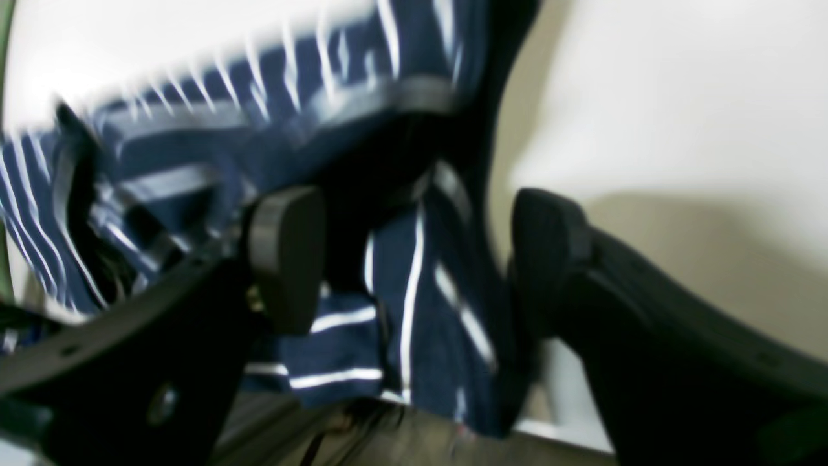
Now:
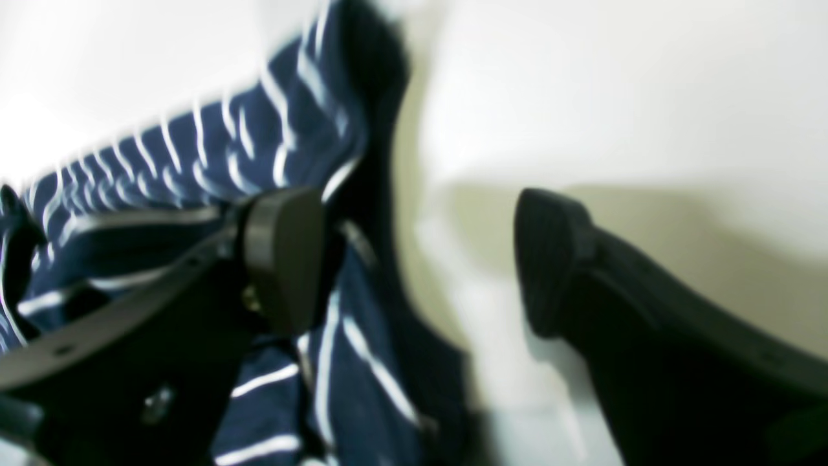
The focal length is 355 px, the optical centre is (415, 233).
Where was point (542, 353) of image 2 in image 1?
hidden
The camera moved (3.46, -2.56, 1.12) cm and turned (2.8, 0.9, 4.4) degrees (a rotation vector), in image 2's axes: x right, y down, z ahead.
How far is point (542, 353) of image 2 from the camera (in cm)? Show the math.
Match in image 1: hidden, so can't triangulate
Depth by eye: about 13.0 cm
